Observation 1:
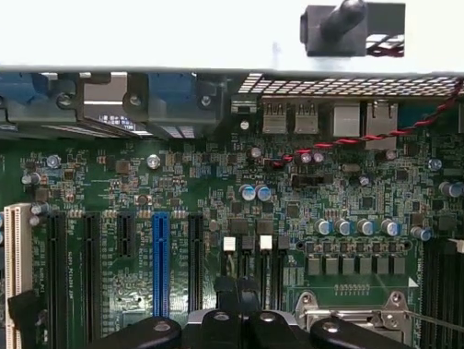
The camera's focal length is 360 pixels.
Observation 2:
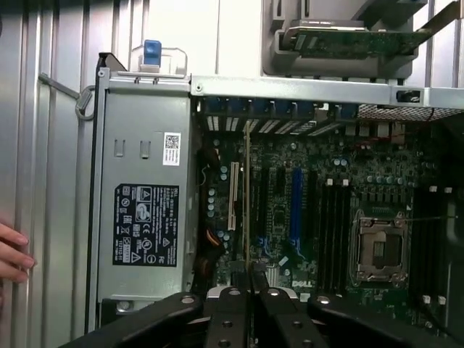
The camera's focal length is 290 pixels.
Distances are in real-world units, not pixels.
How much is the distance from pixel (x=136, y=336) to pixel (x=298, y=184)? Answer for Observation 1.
14.0 cm
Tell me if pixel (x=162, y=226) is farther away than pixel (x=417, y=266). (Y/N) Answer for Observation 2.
N
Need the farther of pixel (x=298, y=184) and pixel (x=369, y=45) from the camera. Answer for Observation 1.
Pixel (x=298, y=184)
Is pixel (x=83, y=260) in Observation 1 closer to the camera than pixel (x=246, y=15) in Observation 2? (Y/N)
Y
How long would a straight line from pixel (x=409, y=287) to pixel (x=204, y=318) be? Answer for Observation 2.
38.5 cm
